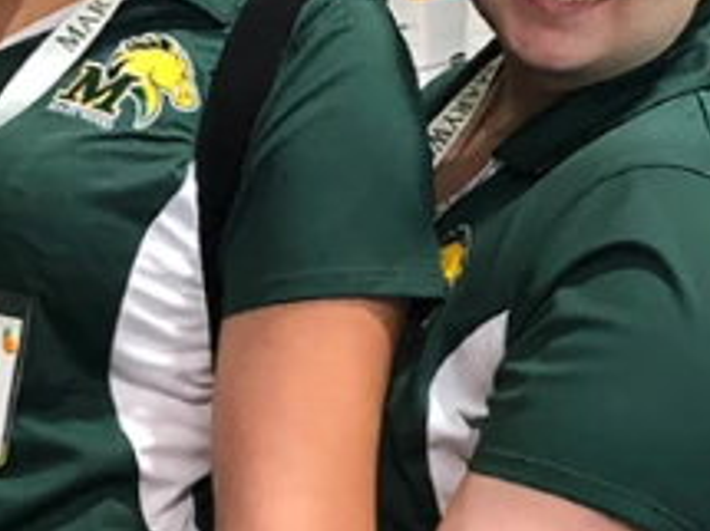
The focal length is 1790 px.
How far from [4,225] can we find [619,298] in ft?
1.05

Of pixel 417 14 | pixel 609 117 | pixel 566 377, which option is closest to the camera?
pixel 566 377

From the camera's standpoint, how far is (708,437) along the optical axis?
85cm

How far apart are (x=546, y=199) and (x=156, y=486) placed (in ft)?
0.83

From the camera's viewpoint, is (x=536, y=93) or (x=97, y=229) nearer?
(x=97, y=229)

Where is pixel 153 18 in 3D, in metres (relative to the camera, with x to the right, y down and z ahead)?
(-0.11, -0.14, 0.97)

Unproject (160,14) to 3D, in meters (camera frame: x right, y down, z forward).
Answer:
(-0.11, -0.14, 0.97)

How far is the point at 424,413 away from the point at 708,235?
182 millimetres

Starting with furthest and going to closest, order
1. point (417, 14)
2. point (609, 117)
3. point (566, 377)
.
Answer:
point (417, 14) → point (609, 117) → point (566, 377)

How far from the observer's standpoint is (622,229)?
0.87m

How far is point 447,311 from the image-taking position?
958 mm

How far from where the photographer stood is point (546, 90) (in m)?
1.07

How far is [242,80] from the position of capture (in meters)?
0.92

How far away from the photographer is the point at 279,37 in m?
0.93

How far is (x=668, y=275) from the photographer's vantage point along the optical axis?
854 millimetres

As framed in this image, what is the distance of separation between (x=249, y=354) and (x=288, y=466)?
58mm

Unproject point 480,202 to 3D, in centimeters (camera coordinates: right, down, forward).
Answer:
(7, -4, 103)

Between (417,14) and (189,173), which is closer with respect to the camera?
(189,173)

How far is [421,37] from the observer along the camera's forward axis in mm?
4131

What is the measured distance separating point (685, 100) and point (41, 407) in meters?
0.38

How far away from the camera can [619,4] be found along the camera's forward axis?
39.5 inches

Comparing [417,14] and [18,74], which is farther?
[417,14]

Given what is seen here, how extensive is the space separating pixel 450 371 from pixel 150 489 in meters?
0.17
